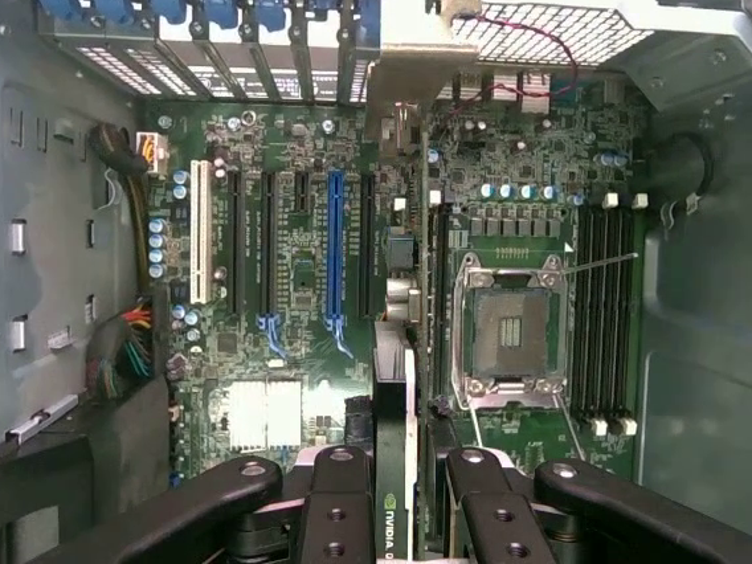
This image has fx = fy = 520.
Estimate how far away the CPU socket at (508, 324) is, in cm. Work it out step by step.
True size ~ 8.7 cm
Endpoints: (506, 404), (511, 269)
Size in pixels = sqrt((511 - 506)**2 + (404 - 269)**2) = 135 px
Depth = focal length * true size / size in pixels = 520 * 8.7 / 135 = 33.5 cm
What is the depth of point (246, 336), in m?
0.329
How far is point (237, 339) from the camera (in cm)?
32.9
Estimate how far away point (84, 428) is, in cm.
21.9
